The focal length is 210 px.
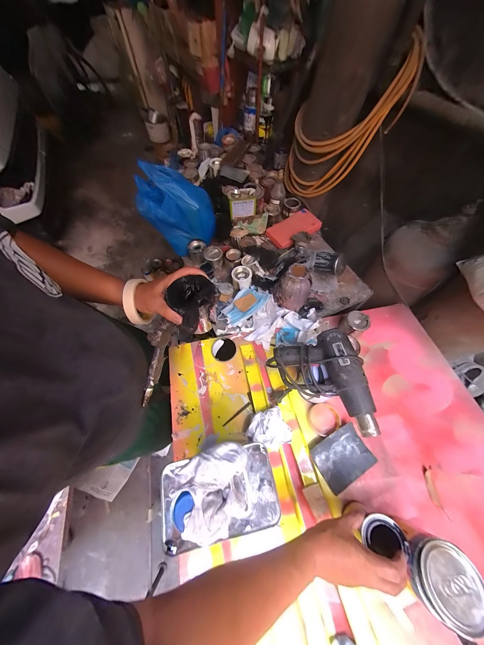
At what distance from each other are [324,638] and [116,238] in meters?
2.59

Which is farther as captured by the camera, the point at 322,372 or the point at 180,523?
the point at 322,372

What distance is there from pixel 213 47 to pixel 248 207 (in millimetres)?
1186

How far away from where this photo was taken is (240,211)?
839 mm

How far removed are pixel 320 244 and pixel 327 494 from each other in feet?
2.83

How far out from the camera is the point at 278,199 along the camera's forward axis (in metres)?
0.91

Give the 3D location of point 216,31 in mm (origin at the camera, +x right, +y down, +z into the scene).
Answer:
(-138, -1586, 1141)

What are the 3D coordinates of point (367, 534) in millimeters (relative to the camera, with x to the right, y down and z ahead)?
(220, 373, 369)

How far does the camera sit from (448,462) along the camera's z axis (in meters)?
0.52

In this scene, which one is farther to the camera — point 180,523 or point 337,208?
point 337,208

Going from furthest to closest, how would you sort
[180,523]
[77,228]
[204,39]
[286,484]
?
[77,228], [204,39], [286,484], [180,523]

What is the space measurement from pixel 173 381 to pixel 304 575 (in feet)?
1.58

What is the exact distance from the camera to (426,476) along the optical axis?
509 millimetres

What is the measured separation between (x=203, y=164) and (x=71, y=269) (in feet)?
3.32

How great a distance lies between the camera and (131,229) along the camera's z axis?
210.6 centimetres

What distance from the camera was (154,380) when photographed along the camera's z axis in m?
0.43

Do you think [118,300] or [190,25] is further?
[190,25]

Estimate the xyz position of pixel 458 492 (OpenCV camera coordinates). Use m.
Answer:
(0.513, 0.402, 0.497)

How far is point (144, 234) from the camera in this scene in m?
2.10

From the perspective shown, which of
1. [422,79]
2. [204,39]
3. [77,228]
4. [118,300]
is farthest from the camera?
[77,228]

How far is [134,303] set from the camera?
14.87 inches

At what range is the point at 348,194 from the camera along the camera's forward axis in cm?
114.4

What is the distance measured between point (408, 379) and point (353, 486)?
344 mm
